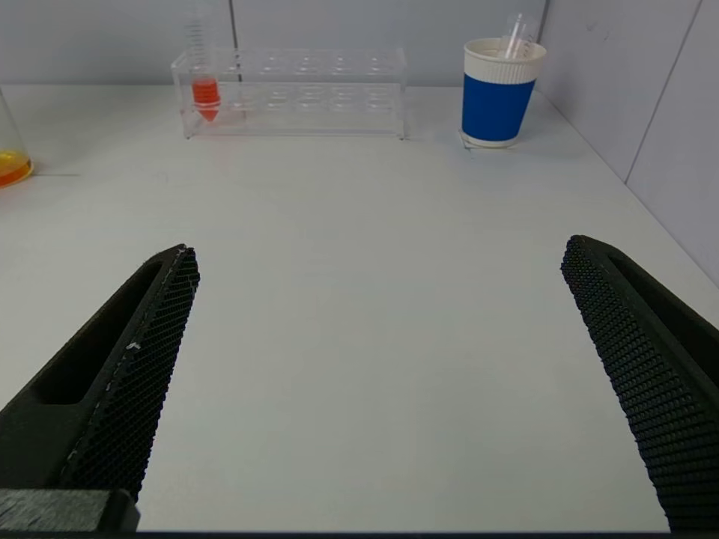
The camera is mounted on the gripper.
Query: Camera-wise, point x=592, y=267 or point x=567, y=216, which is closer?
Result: The closer one is point x=592, y=267.
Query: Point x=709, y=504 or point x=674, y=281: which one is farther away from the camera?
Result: Point x=674, y=281 sits farther back.
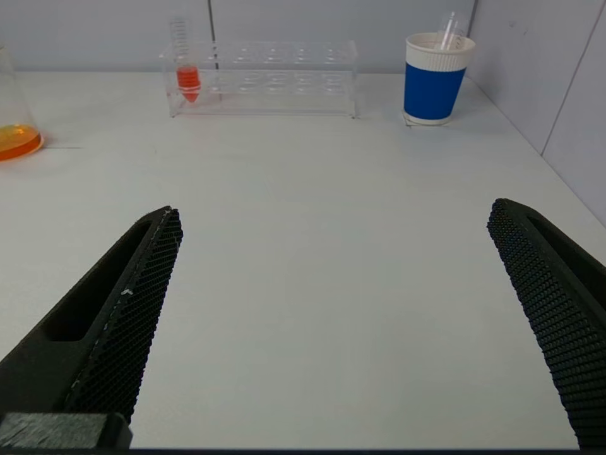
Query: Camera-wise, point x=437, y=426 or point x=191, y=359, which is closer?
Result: The closer one is point x=437, y=426.
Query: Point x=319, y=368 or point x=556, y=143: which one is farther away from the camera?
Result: Point x=556, y=143 sits farther back.
